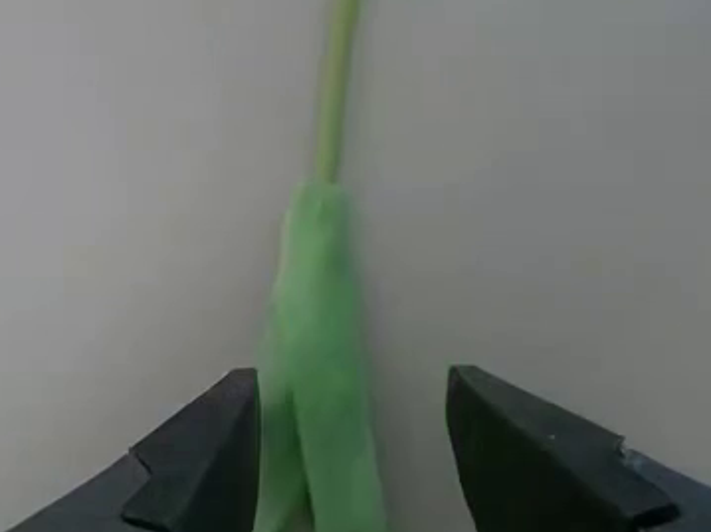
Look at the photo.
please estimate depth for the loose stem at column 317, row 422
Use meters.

0.117

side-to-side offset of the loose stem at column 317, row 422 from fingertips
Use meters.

left by 0.005

